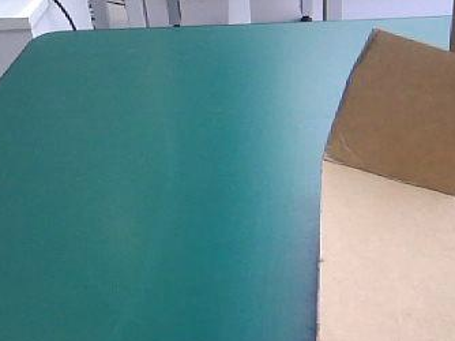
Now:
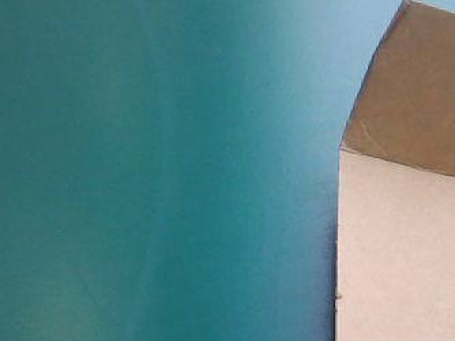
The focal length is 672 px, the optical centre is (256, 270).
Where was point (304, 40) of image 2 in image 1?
[293, 101]
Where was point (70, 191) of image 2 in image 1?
[81, 206]
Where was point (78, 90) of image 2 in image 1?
[93, 136]
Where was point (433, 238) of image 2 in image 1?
[408, 235]
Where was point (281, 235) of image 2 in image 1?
[270, 234]
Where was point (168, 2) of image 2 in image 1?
[175, 77]
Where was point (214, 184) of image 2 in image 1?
[211, 200]
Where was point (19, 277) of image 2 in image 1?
[31, 267]
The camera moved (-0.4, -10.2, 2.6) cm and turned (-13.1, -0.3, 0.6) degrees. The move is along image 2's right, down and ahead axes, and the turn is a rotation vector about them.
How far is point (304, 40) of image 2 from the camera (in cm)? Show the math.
Same point in image 1: (293, 101)
Lens distortion: small
Corrected for the turn = (293, 101) rotated by (13.1, 0.3, -0.6) degrees = (297, -76)
Parallax in y = -76 − 40 = -116 px
Pixels from centre = -76 − 270 = -346 px
Depth = (focal length × move down − pixels from centre × move ahead) ÷ parallax = (672 × (-10.2) − (-346) × 2.6) ÷ (-116) = (-6854.4 − (-899.6)) ÷ (-116) = -5954.8 ÷ (-116) = 51.3 cm
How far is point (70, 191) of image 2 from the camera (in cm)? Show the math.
Same point in image 1: (81, 206)
Lens distortion: small
Corrected for the turn = (81, 206) rotated by (13.1, 0.3, -0.6) degrees = (75, 47)
Parallax in y = 47 − 191 = -144 px
Pixels from centre = 47 − 270 = -223 px
Depth = (focal length × move down − pixels from centre × move ahead) ÷ parallax = (672 × (-10.2) − (-223) × 2.6) ÷ (-144) = (-6854.4 − (-579.8)) ÷ (-144) = -6274.6 ÷ (-144) = 43.6 cm
